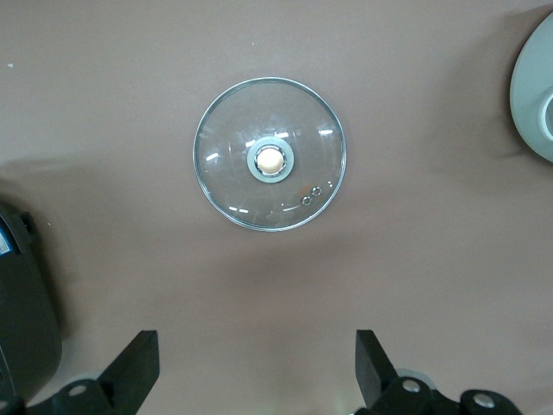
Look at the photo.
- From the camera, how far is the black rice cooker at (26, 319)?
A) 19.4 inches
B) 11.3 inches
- A
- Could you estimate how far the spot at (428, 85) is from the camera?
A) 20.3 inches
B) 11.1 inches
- A
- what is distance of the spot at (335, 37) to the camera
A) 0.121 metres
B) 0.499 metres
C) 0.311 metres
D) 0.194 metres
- B
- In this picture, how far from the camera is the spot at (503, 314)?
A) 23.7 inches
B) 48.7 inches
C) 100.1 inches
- A
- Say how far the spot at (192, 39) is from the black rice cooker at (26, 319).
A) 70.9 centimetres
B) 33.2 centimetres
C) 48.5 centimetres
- C
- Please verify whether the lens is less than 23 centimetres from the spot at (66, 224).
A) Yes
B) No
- B
